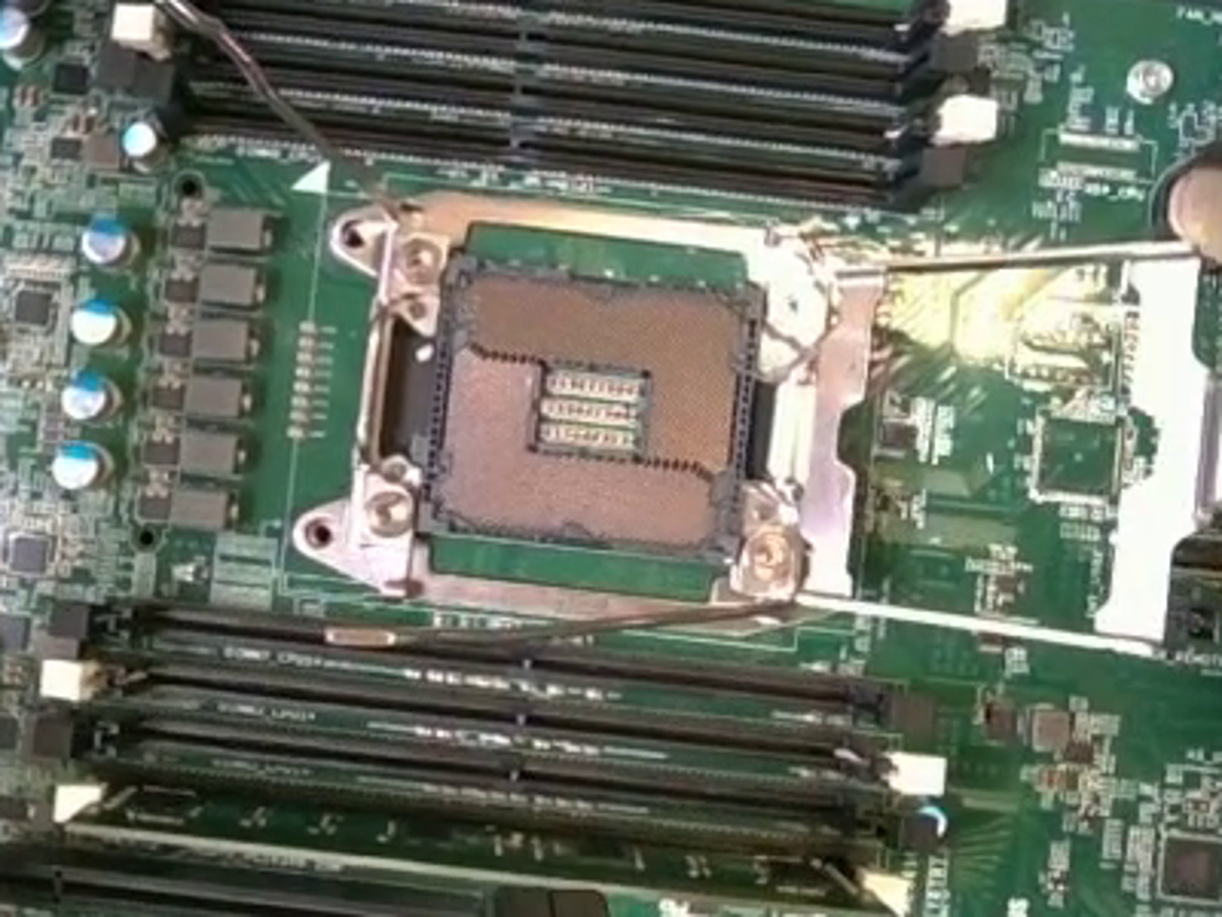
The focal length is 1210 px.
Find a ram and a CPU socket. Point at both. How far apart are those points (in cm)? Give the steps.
Ram: at (462, 842), depth ~ 20.9 cm
CPU socket: at (569, 405), depth ~ 22.5 cm
Offset in the image plane ~ 7.9 cm
Depth offset = 22.5 - 20.9 = 1.6 cm
Distance = sqrt(offset in the image plane**2 + depth offset**2) = sqrt(7.9**2 + 1.6**2) = 8.1 cm
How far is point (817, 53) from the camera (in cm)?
22.6
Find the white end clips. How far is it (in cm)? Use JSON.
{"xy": [918, 784], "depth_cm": 20.5}
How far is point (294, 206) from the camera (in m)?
0.227
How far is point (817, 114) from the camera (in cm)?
22.4
